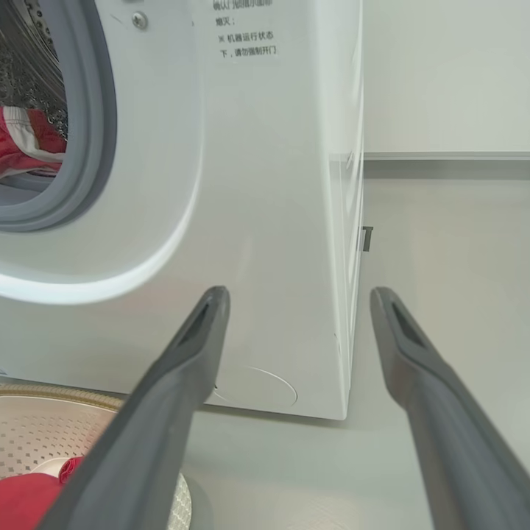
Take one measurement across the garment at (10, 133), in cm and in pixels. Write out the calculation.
Physical size ≈ 6.0 cm
Endpoints: (8, 107), (15, 173)
Apparent size = √((15 - 8)² + (173 - 107)²) = 66 px
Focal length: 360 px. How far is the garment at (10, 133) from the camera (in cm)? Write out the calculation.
Depth = focal length · physical size / apparent size = 360 · 6.0 / 66 = 32.7 cm
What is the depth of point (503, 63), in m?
0.640
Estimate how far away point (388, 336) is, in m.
0.088
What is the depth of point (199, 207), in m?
0.237
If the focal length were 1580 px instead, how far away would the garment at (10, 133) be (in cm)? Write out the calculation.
Depth = focal length · physical size / apparent size = 1580 · 6.0 / 66 = 143.6 cm
